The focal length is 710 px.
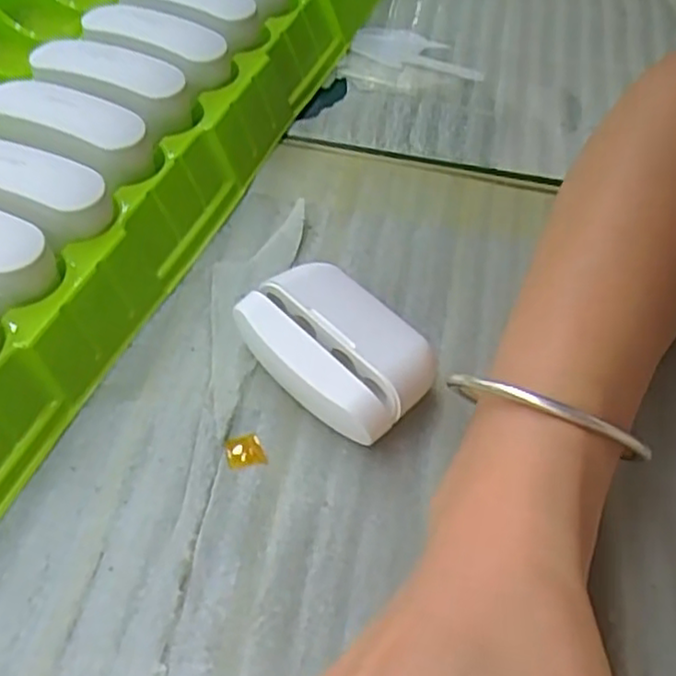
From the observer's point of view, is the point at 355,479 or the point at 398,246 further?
the point at 398,246

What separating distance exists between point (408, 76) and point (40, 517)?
25.5cm

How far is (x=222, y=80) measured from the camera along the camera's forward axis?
0.292 meters

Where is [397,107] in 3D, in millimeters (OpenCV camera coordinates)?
(28, -107, 332)

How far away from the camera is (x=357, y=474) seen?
224 mm

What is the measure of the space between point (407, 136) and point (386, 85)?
39mm

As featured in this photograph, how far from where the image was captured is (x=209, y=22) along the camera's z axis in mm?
304

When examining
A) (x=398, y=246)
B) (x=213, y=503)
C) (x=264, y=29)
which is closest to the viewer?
(x=213, y=503)

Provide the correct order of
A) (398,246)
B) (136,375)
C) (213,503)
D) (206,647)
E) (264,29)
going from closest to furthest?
1. (206,647)
2. (213,503)
3. (136,375)
4. (398,246)
5. (264,29)

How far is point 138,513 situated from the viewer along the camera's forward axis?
0.697 ft

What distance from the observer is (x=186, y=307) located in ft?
0.851

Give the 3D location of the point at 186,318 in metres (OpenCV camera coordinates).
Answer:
(-0.054, -0.007, 0.256)

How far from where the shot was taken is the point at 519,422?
0.599ft

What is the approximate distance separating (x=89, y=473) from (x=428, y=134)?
205mm

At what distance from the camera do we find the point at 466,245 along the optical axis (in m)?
0.287

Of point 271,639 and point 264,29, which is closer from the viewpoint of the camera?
point 271,639

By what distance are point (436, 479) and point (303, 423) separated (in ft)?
0.151

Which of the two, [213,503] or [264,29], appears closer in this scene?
[213,503]

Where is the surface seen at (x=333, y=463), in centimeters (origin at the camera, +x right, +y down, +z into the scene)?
(-0.1, 4.0, 22.6)

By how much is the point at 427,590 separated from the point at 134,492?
99 millimetres

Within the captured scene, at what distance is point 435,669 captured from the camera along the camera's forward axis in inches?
5.40

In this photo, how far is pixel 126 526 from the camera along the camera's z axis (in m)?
0.210

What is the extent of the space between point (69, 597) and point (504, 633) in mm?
121
